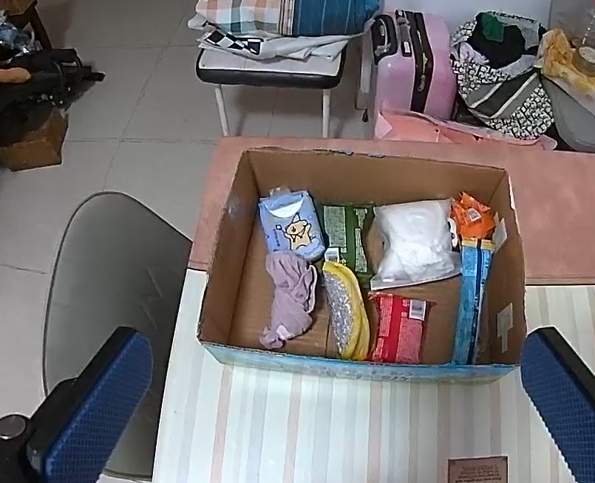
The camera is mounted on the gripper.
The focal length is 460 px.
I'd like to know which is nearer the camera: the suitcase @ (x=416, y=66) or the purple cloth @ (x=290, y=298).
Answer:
purple cloth
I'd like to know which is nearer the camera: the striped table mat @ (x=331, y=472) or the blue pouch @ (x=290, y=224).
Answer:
striped table mat
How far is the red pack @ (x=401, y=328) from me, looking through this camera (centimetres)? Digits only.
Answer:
51.3
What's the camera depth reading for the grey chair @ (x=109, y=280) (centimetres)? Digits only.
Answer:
55.2
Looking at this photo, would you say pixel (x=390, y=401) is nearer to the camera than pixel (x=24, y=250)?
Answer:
Yes.
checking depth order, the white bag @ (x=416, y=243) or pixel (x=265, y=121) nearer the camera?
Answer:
white bag @ (x=416, y=243)
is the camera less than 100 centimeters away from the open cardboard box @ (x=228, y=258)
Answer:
Yes.
